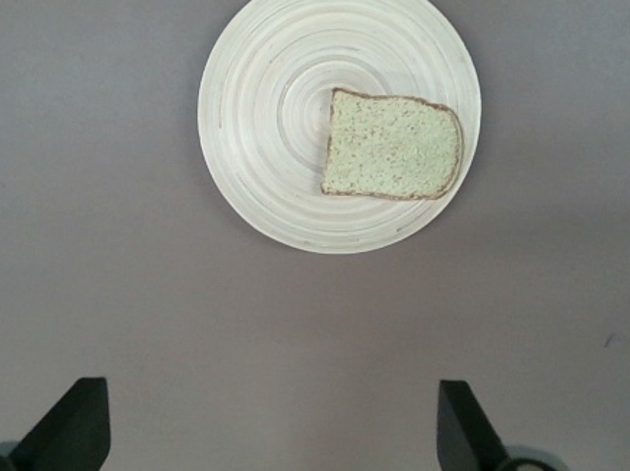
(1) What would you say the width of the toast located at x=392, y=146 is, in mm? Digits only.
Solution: 144
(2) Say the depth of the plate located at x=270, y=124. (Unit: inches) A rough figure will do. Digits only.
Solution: 25
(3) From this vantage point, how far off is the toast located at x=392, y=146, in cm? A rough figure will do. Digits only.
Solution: 60
